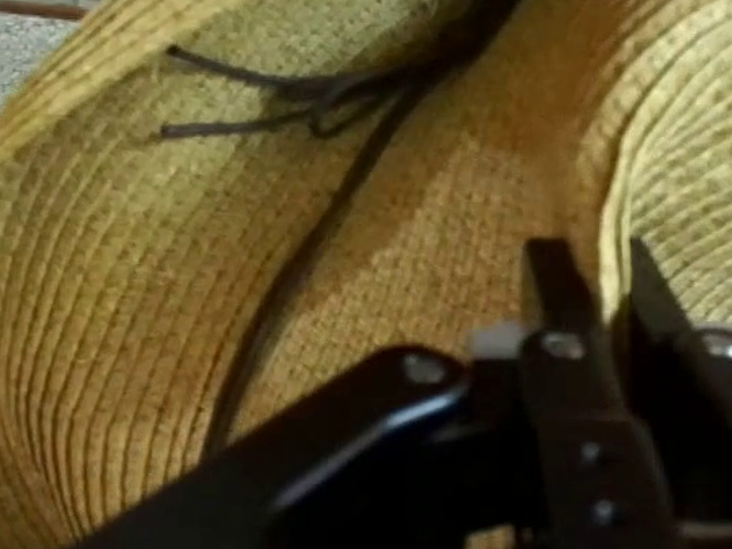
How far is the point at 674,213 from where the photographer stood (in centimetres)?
17.2

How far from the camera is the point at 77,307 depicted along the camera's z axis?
0.22 m

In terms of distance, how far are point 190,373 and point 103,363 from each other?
0.78 inches

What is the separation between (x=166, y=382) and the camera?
0.709ft

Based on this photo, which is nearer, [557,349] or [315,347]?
[557,349]

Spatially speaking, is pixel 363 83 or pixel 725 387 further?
pixel 363 83

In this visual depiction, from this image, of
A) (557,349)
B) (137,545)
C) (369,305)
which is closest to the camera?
(137,545)

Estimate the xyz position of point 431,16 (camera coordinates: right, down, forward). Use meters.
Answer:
(0.015, -0.060, 0.227)

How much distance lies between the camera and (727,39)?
177 millimetres

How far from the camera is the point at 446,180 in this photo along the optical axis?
0.20m

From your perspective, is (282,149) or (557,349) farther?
(282,149)

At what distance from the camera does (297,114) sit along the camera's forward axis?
0.22m

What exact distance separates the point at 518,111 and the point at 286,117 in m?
0.05

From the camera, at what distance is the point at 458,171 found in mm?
197

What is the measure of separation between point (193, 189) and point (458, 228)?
0.202 ft

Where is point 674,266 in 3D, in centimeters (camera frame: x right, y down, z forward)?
(5.4, -0.2, 17.4)

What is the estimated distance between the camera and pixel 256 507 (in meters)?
0.10

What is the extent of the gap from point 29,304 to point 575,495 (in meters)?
0.15

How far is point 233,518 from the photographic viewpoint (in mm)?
97

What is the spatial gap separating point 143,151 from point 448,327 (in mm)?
78

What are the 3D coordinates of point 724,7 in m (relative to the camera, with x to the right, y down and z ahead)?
(0.067, -0.050, 0.180)

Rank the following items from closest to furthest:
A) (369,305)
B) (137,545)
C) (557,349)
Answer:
(137,545) < (557,349) < (369,305)
